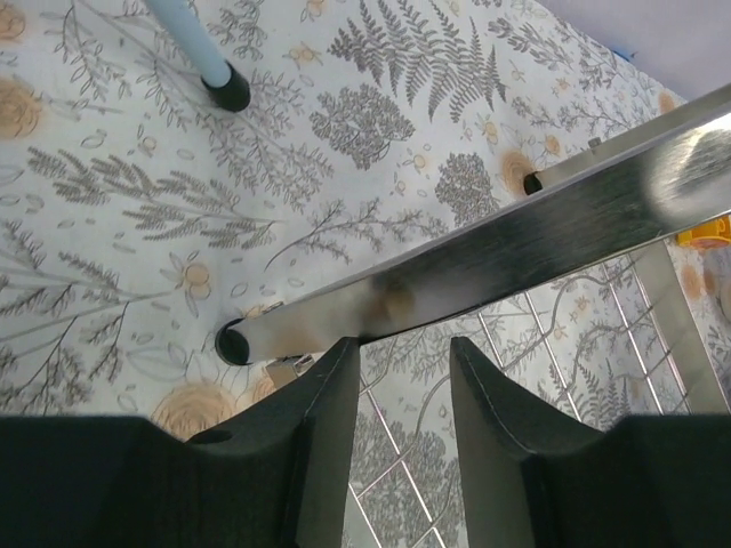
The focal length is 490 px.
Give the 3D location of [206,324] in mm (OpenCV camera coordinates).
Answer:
(-76, 25, 246)

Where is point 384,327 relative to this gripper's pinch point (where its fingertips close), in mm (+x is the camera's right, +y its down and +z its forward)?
(-7, -4, 2)

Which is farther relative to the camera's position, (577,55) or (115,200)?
(577,55)

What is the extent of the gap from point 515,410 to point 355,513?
21.1 cm

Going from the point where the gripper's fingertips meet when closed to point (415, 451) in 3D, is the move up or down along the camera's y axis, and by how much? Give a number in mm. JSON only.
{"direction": "down", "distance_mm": 85}

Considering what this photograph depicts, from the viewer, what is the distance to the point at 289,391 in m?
0.10

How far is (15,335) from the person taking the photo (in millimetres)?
210

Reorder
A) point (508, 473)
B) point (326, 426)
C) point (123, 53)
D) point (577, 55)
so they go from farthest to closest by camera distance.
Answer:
point (577, 55)
point (123, 53)
point (326, 426)
point (508, 473)

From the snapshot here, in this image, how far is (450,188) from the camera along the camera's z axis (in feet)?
1.12

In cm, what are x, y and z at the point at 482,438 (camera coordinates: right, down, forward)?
(2.0, 2.8, 8.0)

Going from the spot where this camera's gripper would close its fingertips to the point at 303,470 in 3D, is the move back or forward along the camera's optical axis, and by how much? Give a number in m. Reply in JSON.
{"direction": "back", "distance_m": 0.080}

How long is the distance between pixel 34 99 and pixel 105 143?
0.101ft

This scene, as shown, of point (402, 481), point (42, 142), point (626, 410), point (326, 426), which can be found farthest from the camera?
point (626, 410)

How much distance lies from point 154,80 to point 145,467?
0.26m

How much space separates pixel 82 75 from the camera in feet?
0.79

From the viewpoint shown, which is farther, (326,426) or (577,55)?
(577,55)

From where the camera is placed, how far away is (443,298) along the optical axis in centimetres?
13.3

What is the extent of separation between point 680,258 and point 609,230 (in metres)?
0.47

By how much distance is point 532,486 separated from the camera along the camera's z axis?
49 millimetres

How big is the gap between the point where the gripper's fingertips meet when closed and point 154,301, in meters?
0.14

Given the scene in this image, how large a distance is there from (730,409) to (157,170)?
57.7 centimetres

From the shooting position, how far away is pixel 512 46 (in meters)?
0.41

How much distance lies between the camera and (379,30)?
336 mm

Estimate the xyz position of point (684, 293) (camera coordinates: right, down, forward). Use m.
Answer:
(0.330, 0.021, 0.475)

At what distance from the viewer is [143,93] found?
0.25 metres
